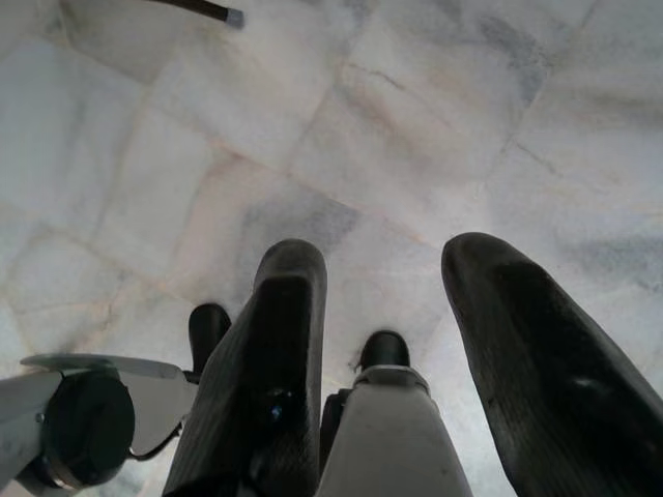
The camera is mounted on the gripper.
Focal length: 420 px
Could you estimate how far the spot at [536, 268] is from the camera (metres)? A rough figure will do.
0.08 m.
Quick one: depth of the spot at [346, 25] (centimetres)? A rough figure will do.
65 cm.
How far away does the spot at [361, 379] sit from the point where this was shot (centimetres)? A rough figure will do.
30 cm.
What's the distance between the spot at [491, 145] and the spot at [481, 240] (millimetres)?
586 mm.
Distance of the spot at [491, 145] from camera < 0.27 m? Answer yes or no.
No.
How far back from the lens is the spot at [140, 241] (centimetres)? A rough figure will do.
68 cm.
